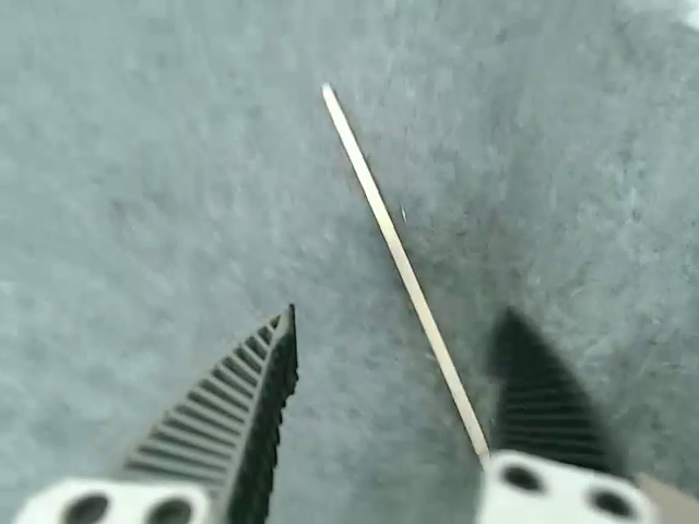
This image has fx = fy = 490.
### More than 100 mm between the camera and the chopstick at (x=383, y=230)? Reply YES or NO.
YES

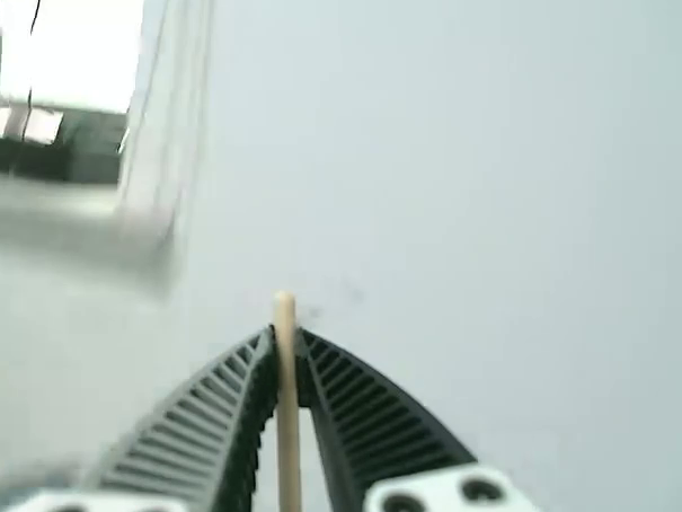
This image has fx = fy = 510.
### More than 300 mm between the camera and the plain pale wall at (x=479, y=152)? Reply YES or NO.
YES

